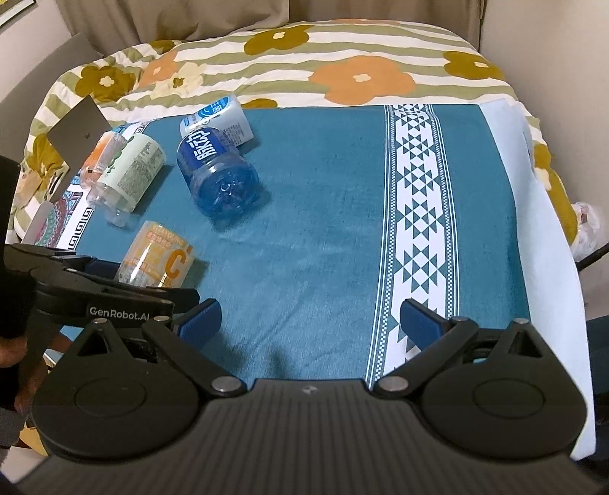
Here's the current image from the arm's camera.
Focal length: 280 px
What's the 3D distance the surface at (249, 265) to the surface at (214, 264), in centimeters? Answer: Close to 3.7 centimeters.
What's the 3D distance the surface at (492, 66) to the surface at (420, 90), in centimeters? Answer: Close to 37.6 centimeters.
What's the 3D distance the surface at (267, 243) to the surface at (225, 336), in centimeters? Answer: Close to 9.2 centimeters.
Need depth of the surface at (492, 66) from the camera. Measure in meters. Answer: I'd estimate 0.655 meters.
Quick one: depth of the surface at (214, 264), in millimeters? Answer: It's about 256 millimeters away.
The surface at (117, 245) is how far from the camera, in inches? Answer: About 11.3 inches.
